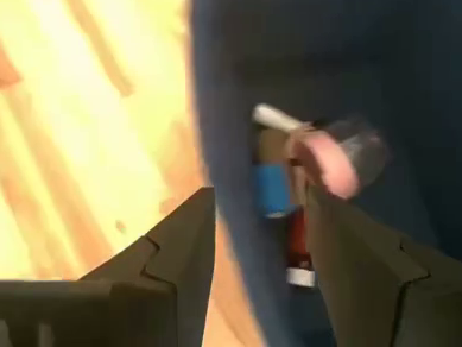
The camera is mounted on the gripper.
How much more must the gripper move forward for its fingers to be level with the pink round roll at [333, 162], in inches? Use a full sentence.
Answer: Projected onto the approach axis, the distance from the fingertips to the pink round roll at [333, 162] comes to 11.6 inches.
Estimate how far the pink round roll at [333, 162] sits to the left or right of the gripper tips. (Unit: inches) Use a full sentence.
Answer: The left/right gap between the gripper fingers and the pink round roll at [333, 162] measures 4.3 inches to the right.
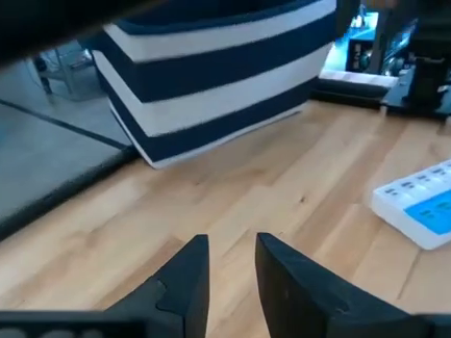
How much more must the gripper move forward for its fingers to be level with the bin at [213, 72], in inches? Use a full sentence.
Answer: Projected onto the approach axis, the distance from the fingertips to the bin at [213, 72] comes to 13.7 inches.
